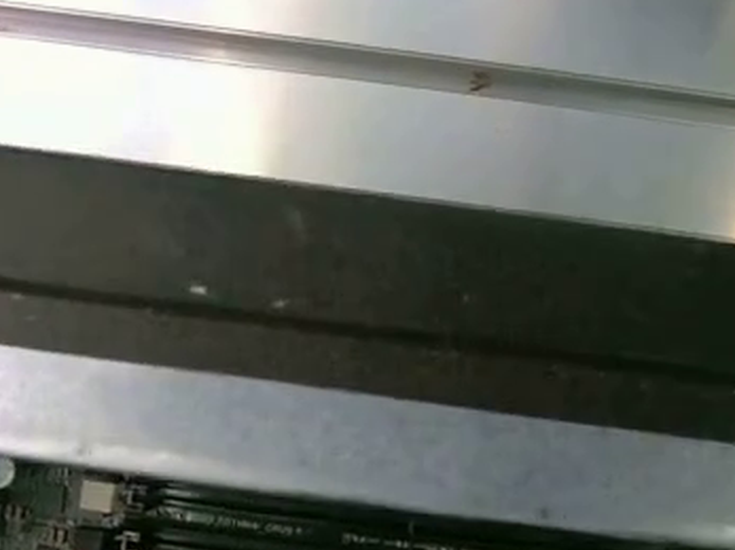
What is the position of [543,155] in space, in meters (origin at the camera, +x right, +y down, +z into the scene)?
(0.049, -0.033, 0.232)

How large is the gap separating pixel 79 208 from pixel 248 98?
7.45 inches

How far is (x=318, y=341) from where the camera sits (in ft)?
0.168

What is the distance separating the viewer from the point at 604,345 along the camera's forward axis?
0.164ft

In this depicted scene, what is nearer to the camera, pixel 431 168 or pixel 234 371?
pixel 234 371

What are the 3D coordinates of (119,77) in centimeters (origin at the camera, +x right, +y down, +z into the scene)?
(-6.7, -5.4, 23.7)

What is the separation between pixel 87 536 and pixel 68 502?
2.1cm

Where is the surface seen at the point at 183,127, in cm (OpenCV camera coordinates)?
(-5.0, -4.0, 23.5)

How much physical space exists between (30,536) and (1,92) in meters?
0.119

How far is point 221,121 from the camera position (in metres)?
0.235

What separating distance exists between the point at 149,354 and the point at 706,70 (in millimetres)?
216

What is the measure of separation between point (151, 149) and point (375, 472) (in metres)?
0.198

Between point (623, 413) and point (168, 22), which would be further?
point (168, 22)

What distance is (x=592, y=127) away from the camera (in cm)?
23.2

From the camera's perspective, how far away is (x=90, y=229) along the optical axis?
0.052m

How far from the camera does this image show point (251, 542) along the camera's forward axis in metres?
0.194

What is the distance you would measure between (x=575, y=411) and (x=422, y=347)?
10mm

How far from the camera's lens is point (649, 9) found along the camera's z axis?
9.14 inches

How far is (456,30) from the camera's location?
0.234 metres

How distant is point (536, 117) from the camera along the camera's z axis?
0.234 m

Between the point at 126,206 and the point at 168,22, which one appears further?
the point at 168,22
